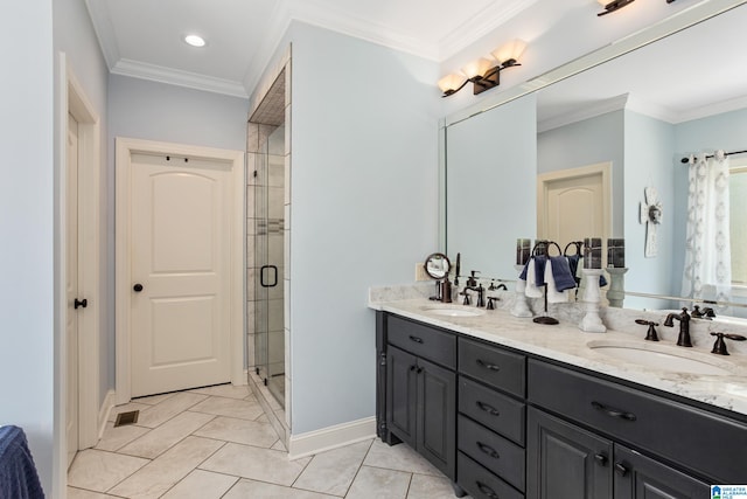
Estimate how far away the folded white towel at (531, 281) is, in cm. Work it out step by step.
Edges: (533, 259), (533, 298)
True size ≈ 20.0 cm
Apparent size = 298 − 259 = 39 px
Focal length ≈ 380 px
Depth = focal length × true size / apparent size = 380 × 20.0 / 39 = 194.9 cm
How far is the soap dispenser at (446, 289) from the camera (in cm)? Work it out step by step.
Edges: (446, 277), (447, 303)
True size ≈ 17.6 cm
Apparent size = √((447 − 446)² + (303 − 277)²) = 26 px
Depth = focal length × true size / apparent size = 380 × 17.6 / 26 = 257.2 cm
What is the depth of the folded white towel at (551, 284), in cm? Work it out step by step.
Edges: (549, 259), (555, 303)
True size ≈ 21.6 cm
Apparent size = √((555 − 549)² + (303 − 259)²) = 44 px
Depth = focal length × true size / apparent size = 380 × 21.6 / 44 = 186.5 cm
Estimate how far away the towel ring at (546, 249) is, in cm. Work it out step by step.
Edges: (532, 249), (562, 252)
True size ≈ 16.6 cm
Apparent size = √((562 − 532)² + (252 − 249)²) = 30 px
Depth = focal length × true size / apparent size = 380 × 16.6 / 30 = 210.3 cm
